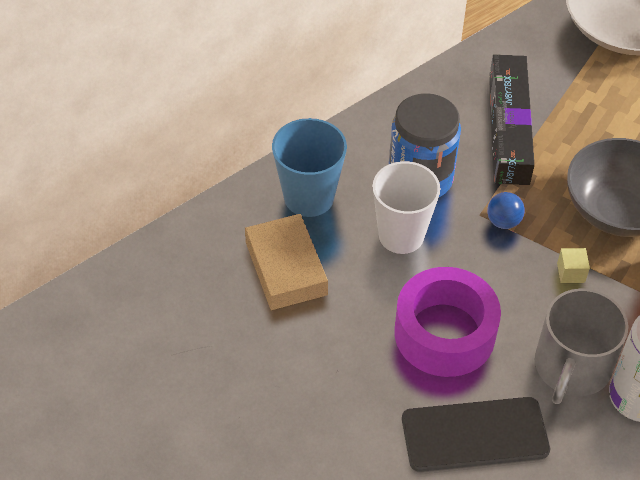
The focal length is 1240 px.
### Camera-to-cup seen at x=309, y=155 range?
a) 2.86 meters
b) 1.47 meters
b) 1.47 meters

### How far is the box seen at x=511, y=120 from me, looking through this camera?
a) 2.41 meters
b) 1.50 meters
b) 1.50 meters

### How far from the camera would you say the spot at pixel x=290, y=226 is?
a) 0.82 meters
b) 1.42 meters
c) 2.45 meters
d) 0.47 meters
b) 1.42 meters

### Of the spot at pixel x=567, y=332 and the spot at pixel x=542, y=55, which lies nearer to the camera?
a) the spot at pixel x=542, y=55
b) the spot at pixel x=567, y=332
b) the spot at pixel x=567, y=332

